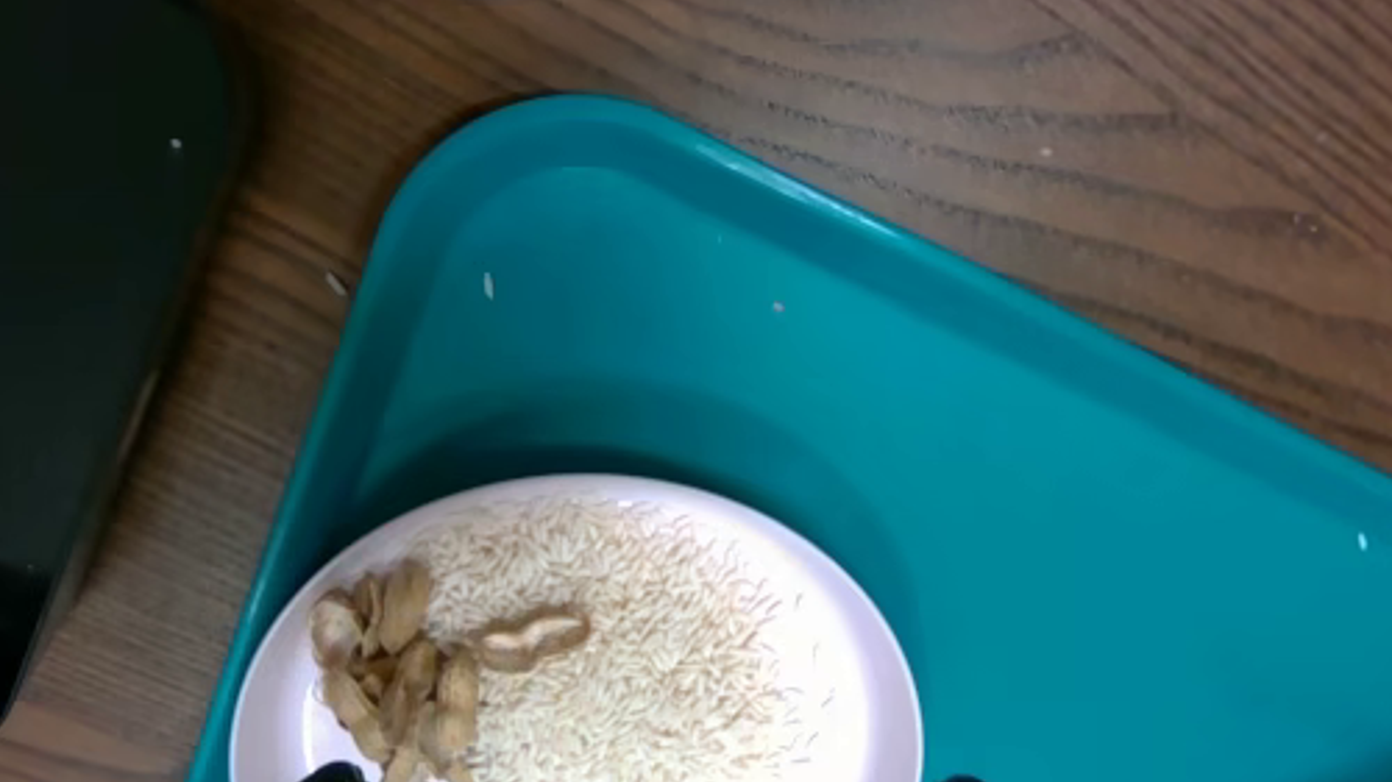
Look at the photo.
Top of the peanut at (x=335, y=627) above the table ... 0.017 metres
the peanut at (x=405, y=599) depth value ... 0.227 metres
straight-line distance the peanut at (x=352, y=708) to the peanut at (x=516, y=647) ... 0.045 metres
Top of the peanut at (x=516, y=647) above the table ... 0.022 metres
